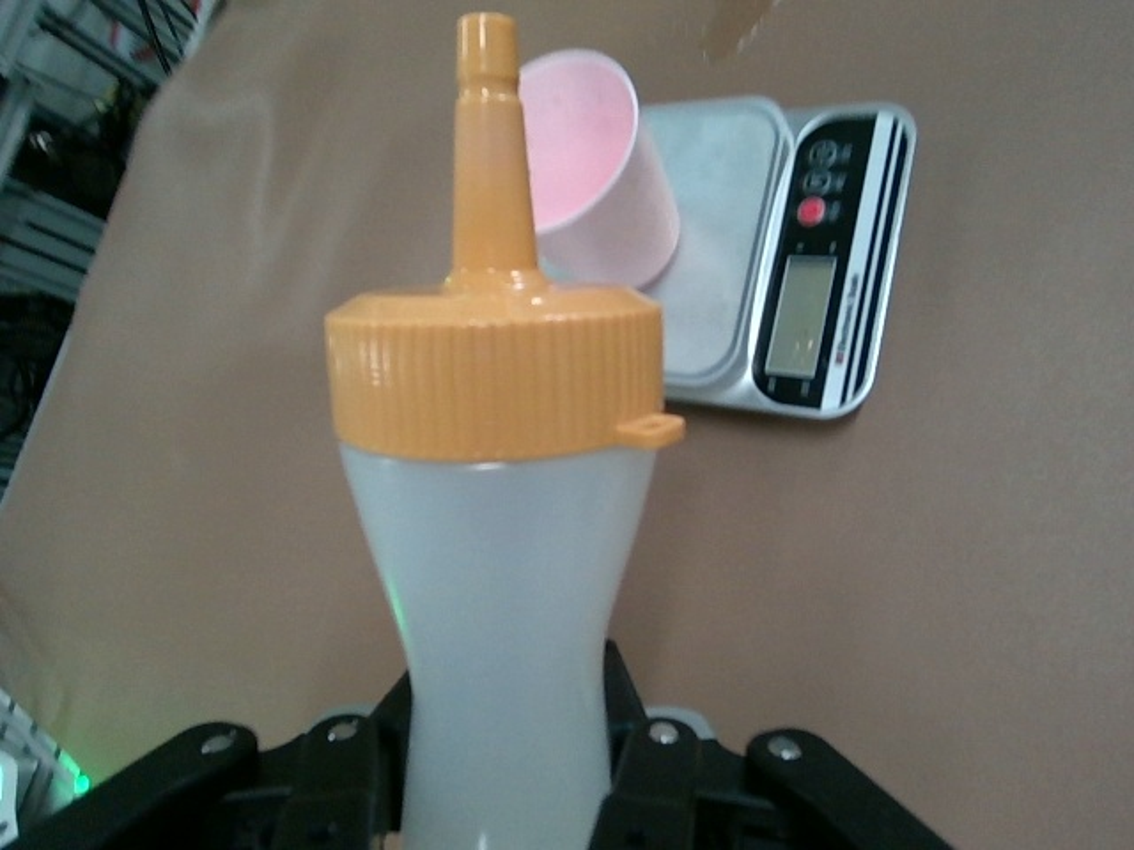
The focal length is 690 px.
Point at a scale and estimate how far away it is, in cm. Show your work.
Location: (773, 287)
Opposite edges: (764, 412), (780, 108)
Span in pixels = √((780 - 764)² + (412 - 108)²) = 304 px
Real span ≈ 14.3 cm
Depth = focal length × real span / span in pixels = 690 × 14.3 / 304 = 32.5 cm
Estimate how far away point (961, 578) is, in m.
0.271
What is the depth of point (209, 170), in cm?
59.0
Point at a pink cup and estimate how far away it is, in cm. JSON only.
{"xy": [605, 208], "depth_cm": 24.9}
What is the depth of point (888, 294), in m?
0.287
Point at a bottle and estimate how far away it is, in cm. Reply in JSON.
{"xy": [502, 425], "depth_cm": 8.5}
